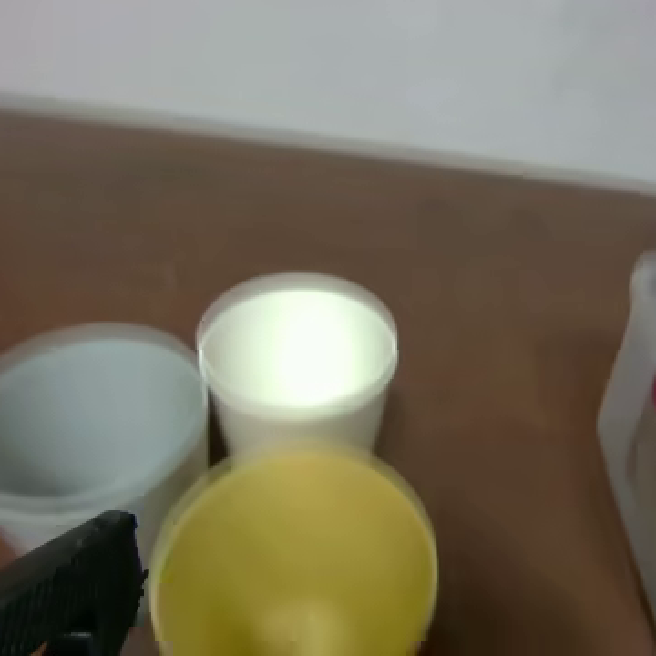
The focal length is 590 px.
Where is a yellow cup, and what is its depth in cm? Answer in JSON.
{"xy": [339, 534], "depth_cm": 19.8}
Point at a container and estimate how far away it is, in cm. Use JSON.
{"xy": [75, 421], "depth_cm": 23.3}
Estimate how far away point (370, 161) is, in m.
0.562
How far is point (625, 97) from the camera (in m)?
0.527
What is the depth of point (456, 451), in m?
0.300
